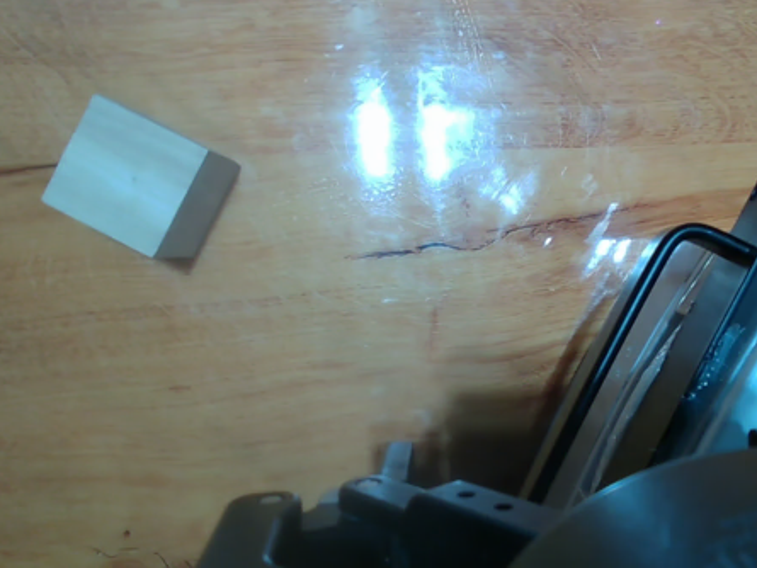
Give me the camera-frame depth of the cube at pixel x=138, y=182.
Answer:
Approximately 36.7 centimetres.
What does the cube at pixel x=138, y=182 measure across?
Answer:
Approximately 7.9 centimetres.
